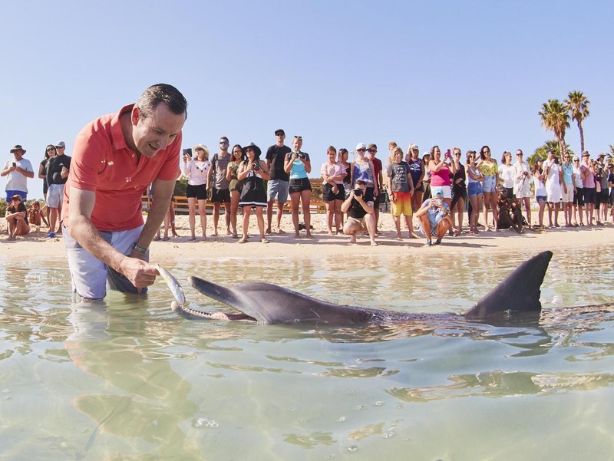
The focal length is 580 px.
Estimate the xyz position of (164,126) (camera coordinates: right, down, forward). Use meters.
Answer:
(-0.92, -0.67, 3.74)

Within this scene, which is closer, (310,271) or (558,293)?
(558,293)

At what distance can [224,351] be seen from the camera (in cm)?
317

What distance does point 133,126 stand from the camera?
3967 mm

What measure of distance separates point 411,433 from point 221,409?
77cm

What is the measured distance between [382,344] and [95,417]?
167 centimetres

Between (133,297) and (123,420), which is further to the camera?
(133,297)

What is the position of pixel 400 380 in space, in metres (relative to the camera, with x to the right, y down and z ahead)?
(0.43, 0.69, 2.67)

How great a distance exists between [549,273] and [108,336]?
562 cm

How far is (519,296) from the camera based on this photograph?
162 inches

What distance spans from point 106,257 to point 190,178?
335 inches

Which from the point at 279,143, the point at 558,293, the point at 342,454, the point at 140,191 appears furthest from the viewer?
the point at 279,143

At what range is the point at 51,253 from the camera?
9906mm

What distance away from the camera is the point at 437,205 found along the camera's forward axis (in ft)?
37.7

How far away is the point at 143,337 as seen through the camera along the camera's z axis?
360cm

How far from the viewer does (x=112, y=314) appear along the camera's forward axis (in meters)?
4.41

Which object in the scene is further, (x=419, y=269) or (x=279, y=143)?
(x=279, y=143)

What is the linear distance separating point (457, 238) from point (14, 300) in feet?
30.9

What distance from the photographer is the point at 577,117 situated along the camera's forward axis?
1732 inches

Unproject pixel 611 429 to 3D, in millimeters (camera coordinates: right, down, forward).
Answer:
(1084, 711, 2068)

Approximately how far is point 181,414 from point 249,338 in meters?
1.19

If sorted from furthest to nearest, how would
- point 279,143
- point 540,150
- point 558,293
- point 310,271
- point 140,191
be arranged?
point 540,150
point 279,143
point 310,271
point 558,293
point 140,191

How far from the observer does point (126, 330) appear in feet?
12.6
